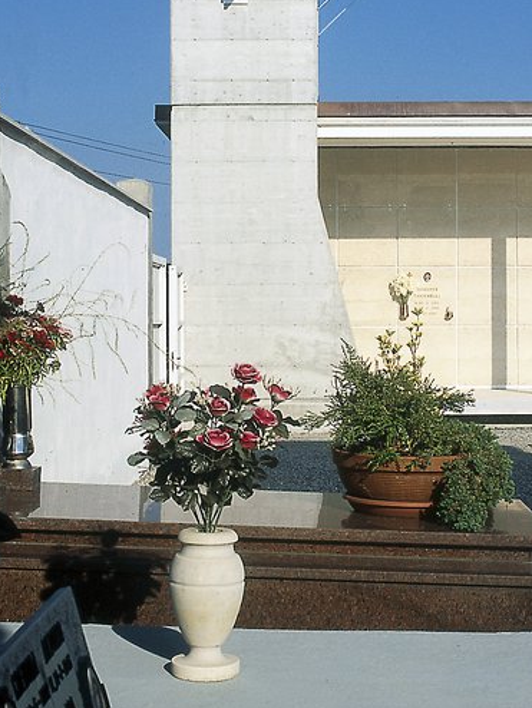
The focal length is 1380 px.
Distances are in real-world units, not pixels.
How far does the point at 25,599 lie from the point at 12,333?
1305 mm

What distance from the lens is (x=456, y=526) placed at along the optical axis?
633cm

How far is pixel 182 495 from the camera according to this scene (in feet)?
16.5

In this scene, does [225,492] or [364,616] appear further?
[364,616]

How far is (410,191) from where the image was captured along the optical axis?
69.4 feet

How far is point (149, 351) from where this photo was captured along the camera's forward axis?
13.8m

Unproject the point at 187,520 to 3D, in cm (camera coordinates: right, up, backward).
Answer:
(-37, -78, -651)

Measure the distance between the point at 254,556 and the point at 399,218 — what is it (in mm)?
15400

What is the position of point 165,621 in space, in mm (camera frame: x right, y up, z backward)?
(-447, -1186, -6188)

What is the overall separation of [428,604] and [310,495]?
1317mm

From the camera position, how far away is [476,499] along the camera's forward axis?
20.9 feet

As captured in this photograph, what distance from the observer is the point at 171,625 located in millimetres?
6155

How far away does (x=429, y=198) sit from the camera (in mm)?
21146

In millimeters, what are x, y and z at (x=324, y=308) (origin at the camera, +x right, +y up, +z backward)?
(767, 593, -18117)

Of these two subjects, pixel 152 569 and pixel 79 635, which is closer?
pixel 79 635

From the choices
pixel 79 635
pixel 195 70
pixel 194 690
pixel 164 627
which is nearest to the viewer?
pixel 79 635

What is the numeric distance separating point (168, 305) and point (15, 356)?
9010 mm

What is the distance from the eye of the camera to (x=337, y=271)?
20165mm

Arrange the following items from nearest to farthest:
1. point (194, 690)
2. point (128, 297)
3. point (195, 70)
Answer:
point (194, 690) → point (128, 297) → point (195, 70)

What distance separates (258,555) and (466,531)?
3.15 feet

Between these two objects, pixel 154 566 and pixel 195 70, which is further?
pixel 195 70

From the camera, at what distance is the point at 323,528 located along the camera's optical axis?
20.3 feet

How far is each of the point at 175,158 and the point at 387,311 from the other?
15.8ft
